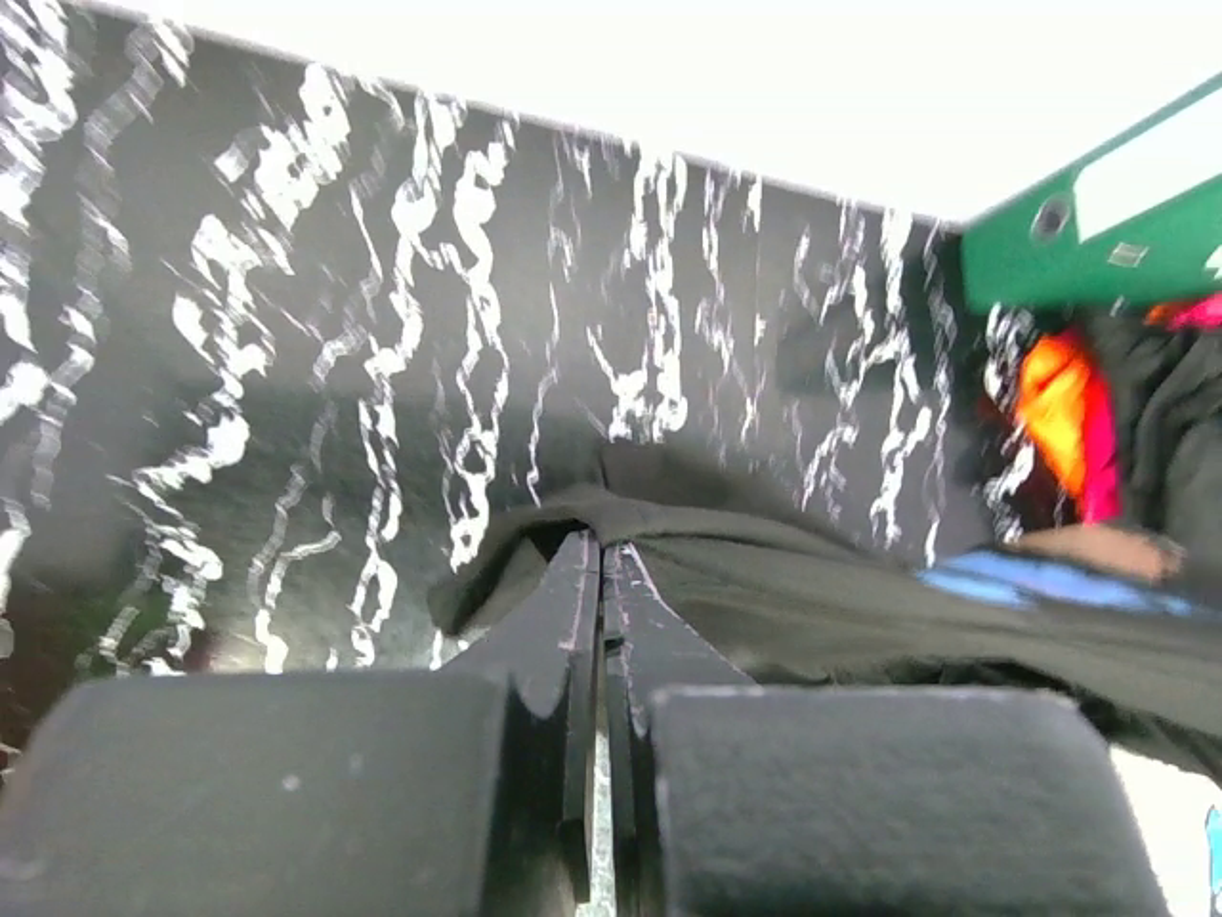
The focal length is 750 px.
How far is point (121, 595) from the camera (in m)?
0.41
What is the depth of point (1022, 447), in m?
0.63
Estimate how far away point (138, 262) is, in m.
0.44
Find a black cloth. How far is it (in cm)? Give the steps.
Position in the image: (1165, 373)
Edge pixels: (1150, 325), (1150, 528)
Span in the image = 528 - 325 = 203 px
Actual span ≈ 15.5 cm
Distance = focal length * actual span / span in the image = 750 * 15.5 / 203 = 57.3 cm
